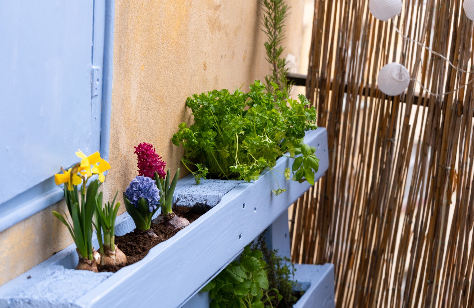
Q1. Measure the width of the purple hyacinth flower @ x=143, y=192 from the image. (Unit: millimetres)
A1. That'd be about 61 millimetres.

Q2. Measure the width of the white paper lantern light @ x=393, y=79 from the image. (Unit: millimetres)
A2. That'd be about 79 millimetres.

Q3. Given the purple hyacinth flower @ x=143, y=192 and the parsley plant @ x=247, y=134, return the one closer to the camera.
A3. That would be the purple hyacinth flower.

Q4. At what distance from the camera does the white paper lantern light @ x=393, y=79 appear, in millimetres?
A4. I'd say 1647 millimetres.

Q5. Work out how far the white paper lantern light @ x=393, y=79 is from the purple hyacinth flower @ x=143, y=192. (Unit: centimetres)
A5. Close to 78.2 centimetres.

